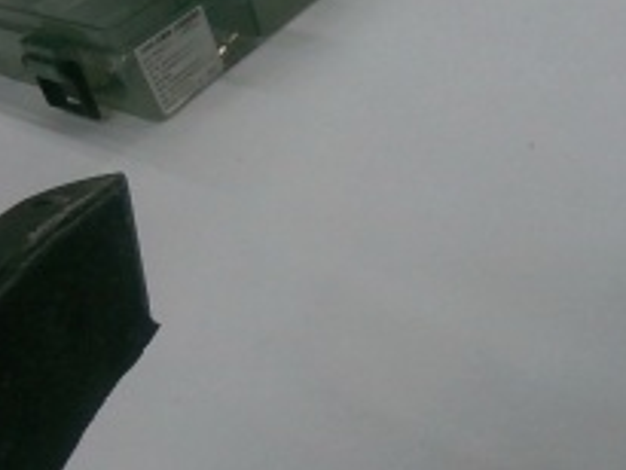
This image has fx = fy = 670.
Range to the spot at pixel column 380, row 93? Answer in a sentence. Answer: The camera sees the spot at pixel column 380, row 93 at a depth of 24.5 cm.
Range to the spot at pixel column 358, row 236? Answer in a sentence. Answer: The camera sees the spot at pixel column 358, row 236 at a depth of 19.3 cm.
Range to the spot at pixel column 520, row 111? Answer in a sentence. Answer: The camera sees the spot at pixel column 520, row 111 at a depth of 21.6 cm.
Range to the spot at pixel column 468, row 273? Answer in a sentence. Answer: The camera sees the spot at pixel column 468, row 273 at a depth of 17.2 cm.
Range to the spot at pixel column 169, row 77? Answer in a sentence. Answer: The camera sees the spot at pixel column 169, row 77 at a depth of 25.8 cm.
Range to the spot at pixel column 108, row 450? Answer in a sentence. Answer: The camera sees the spot at pixel column 108, row 450 at a depth of 16.5 cm.
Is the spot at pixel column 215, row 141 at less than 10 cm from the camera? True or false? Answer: false
